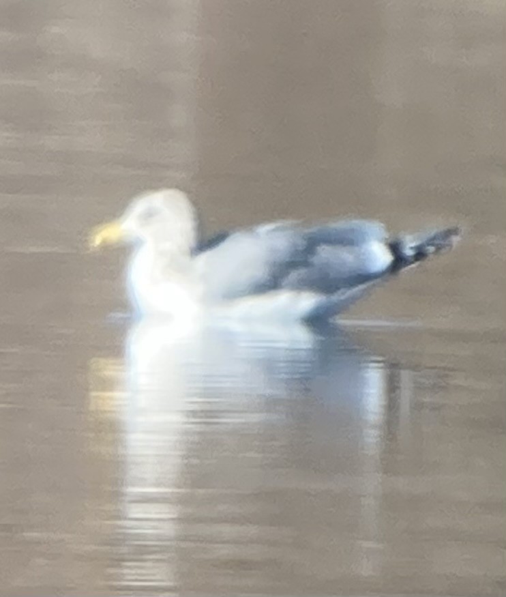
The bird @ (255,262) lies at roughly 2.53 m from the camera.
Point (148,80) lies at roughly 2.86 m from the camera.
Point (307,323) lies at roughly 2.54 m from the camera.
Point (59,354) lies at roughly 2.52 m from the camera.
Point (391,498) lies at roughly 2.33 m from the camera.
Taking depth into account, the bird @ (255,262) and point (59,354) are 0.30 m apart.
